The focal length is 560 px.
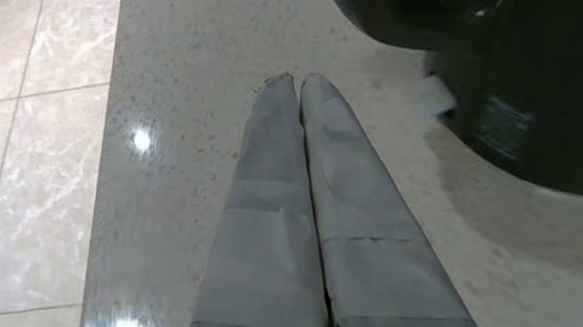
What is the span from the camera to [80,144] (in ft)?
4.352

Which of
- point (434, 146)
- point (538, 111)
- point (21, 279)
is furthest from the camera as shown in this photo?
point (21, 279)

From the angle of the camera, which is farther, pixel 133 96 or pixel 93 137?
pixel 93 137

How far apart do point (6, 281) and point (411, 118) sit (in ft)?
3.731

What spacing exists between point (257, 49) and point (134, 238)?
0.129 meters

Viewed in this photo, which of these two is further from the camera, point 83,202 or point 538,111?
point 83,202

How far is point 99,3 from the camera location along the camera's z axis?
5.250 ft

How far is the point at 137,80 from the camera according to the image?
0.315 meters

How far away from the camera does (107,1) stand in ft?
5.268

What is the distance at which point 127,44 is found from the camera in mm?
332

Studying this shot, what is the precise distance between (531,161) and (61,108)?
53.41 inches

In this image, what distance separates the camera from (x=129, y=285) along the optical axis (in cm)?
25.2

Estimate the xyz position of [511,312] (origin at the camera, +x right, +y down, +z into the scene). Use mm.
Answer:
(86, 58, 228)

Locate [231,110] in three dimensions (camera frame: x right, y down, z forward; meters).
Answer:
(-0.032, -0.028, 0.297)

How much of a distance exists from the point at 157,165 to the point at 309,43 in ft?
0.364

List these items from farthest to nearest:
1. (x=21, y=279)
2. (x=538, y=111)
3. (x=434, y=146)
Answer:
(x=21, y=279), (x=434, y=146), (x=538, y=111)

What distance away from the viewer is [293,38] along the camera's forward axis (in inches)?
12.62

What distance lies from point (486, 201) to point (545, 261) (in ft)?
0.109

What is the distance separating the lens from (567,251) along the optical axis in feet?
0.784

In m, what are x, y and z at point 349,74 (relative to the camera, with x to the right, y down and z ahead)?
(0.031, -0.048, 0.302)

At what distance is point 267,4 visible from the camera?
0.338 m

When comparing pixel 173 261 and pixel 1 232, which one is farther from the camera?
pixel 1 232

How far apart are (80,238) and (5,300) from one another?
193 millimetres
